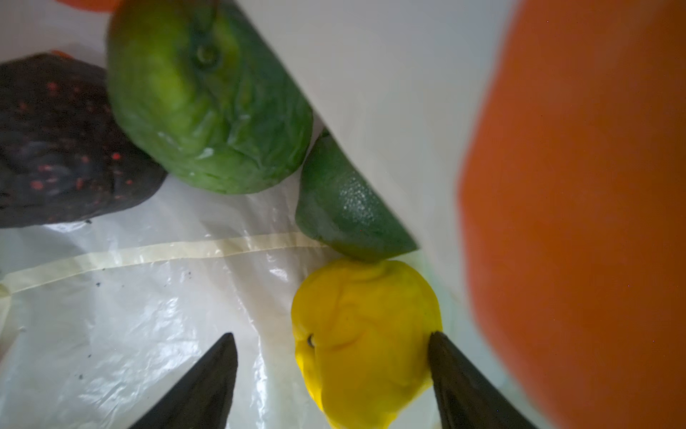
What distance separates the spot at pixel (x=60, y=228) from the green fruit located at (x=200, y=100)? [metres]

about 0.125 metres

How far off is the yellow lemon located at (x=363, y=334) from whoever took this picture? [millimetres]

about 95 millimetres

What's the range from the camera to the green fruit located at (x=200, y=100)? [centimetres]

about 5.7 centimetres

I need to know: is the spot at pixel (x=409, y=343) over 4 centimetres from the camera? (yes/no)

yes

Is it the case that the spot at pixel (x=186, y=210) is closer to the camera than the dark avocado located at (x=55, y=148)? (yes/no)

no

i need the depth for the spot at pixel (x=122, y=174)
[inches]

about 3.2 inches

